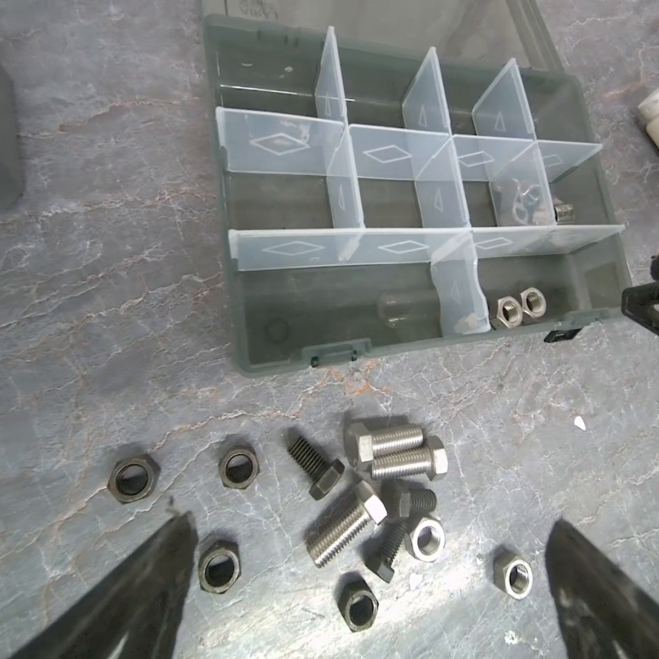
Question: Would a person facing the camera need to reach to their left to get the silver nut @ [513, 575]?
Answer: Yes

Question: Suppose a caption reads 'the black nut @ [359, 605] appears on the right side of the silver nut @ [513, 575]'. Is the caption in error?
Answer: Yes

